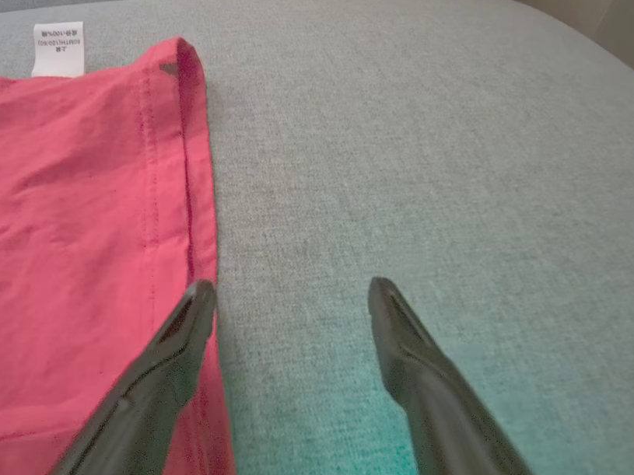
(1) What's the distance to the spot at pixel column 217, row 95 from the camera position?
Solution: 7.6 inches
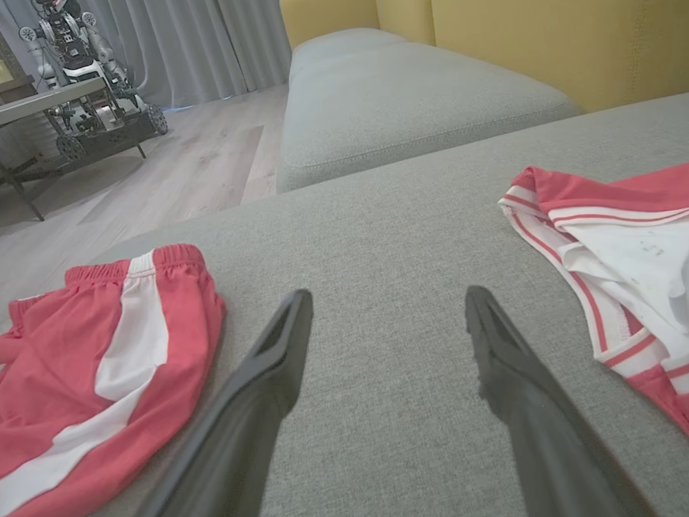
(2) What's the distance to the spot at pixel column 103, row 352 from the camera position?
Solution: 9.6 inches
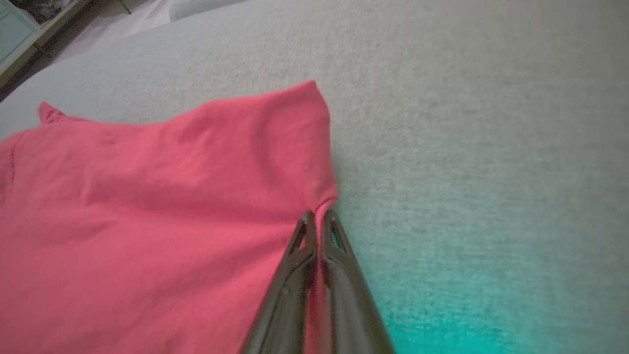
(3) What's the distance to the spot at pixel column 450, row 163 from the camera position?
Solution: 4.8 inches
